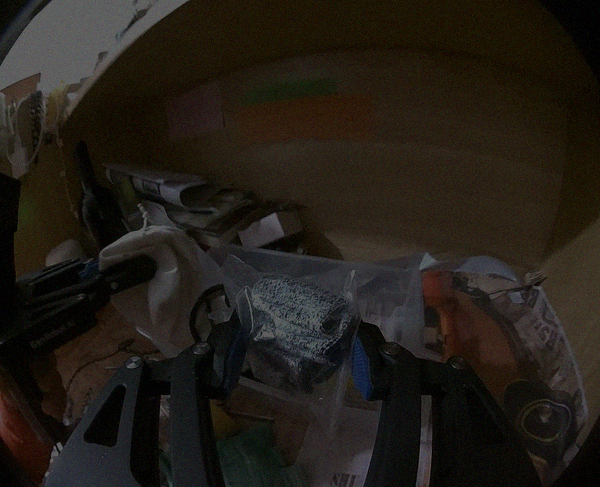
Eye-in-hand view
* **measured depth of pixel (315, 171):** 32.2 cm
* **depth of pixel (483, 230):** 25.4 cm
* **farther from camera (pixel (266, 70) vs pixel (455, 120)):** pixel (266, 70)
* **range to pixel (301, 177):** 33.5 cm
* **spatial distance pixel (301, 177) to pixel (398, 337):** 25.7 cm
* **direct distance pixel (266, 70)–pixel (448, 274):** 41.8 cm
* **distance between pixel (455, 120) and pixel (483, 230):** 16.2 cm
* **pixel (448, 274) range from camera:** 31.0 cm
